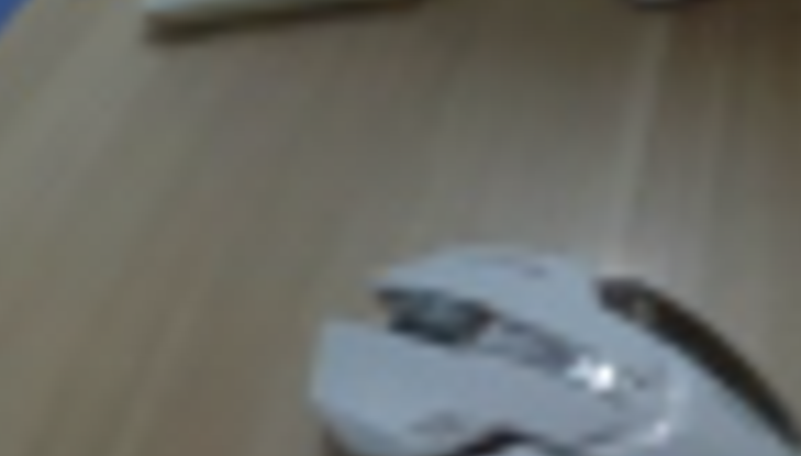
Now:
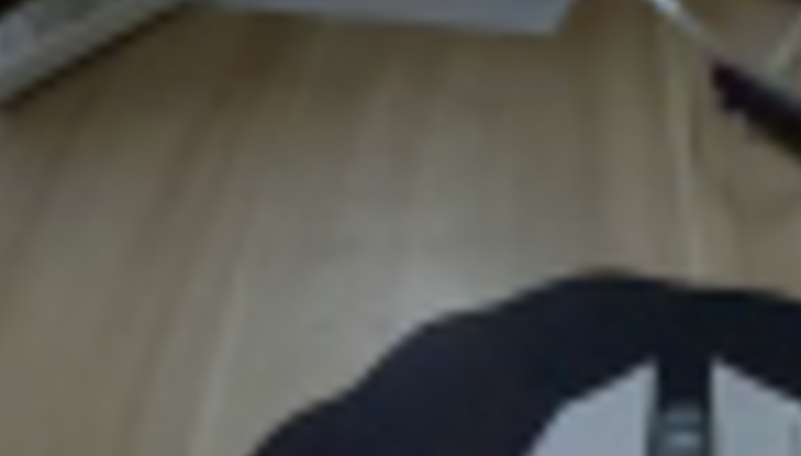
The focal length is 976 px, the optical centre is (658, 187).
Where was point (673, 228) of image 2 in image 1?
out of view
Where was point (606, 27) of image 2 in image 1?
out of view
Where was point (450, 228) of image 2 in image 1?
out of view
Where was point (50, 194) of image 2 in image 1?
out of view
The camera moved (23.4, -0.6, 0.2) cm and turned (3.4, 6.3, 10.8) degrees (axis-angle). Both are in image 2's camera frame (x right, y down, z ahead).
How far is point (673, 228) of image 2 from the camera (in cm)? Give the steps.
In image 1: out of view, so can't triangulate
Depth by eye ≈ 28.5 cm
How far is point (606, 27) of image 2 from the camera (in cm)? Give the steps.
In image 1: out of view, so can't triangulate
Depth by eye ≈ 36.4 cm
